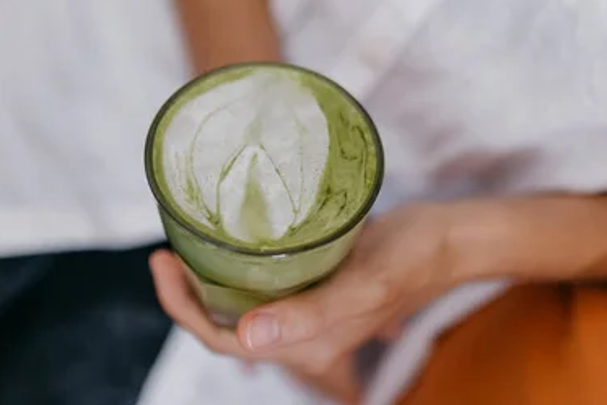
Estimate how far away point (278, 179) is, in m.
0.504
